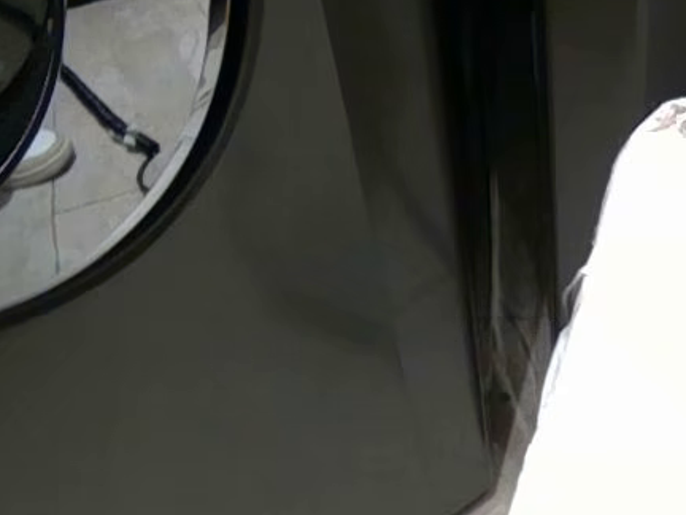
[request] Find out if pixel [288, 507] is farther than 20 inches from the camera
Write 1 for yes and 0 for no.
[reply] 1
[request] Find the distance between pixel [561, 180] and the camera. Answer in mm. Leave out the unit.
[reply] 530
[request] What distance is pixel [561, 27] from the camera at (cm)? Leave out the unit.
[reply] 45.7
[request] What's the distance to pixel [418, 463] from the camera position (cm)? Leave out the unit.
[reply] 73.3
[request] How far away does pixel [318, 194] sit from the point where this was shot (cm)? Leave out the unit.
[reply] 53.7
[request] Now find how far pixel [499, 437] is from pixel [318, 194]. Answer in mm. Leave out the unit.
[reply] 317
